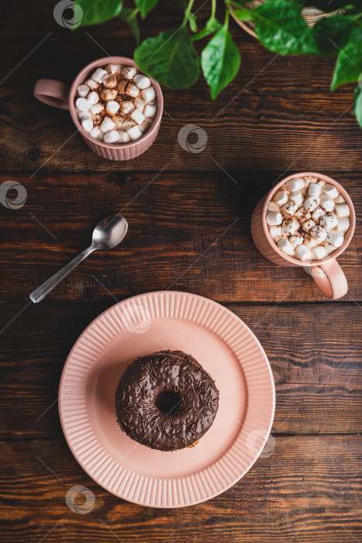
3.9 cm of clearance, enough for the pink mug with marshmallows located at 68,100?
No.
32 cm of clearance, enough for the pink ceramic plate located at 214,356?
Yes.
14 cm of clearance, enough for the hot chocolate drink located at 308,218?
Yes.
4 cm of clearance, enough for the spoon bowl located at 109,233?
Yes.
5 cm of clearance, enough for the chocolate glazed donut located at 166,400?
No.
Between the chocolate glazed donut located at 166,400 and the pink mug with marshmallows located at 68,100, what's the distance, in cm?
30.7 cm.
